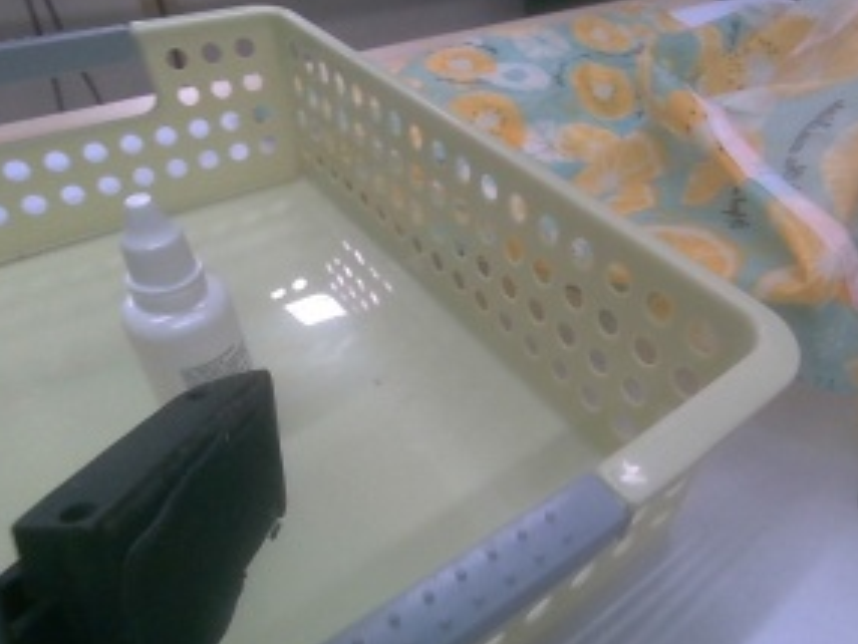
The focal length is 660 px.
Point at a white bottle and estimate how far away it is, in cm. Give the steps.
Position in the image: (182, 329)
Opposite edges: (123, 308), (210, 274)
Apparent span = sqrt((210 - 123)^2 + (308 - 274)^2) = 93 px
Physical span ≈ 2.6 cm
Depth = focal length * physical span / apparent span = 660 * 2.6 / 93 = 18.5 cm
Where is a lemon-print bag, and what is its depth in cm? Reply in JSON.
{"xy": [790, 118], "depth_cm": 19.7}
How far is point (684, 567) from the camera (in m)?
0.198
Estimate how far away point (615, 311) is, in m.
0.189
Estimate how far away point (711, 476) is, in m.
0.221
